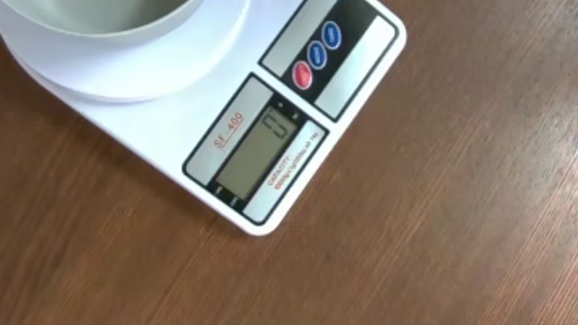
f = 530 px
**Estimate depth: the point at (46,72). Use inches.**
10.8 inches.

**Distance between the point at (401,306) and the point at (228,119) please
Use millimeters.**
150 millimeters.

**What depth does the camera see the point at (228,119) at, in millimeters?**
295 millimeters.

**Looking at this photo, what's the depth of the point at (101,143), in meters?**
0.311 meters.

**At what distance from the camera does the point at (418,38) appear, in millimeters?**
332 millimeters.

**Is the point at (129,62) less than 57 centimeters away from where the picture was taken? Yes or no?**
Yes.

